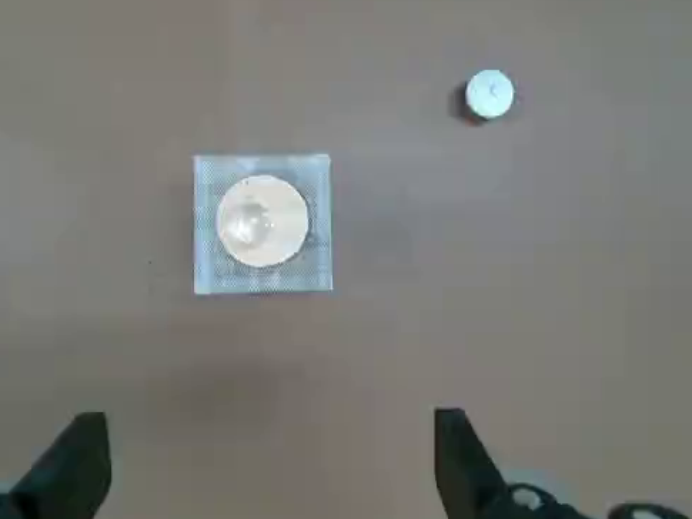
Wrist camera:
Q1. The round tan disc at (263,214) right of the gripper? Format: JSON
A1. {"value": false}

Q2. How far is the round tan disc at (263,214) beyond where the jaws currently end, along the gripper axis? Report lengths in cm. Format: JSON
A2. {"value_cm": 35}

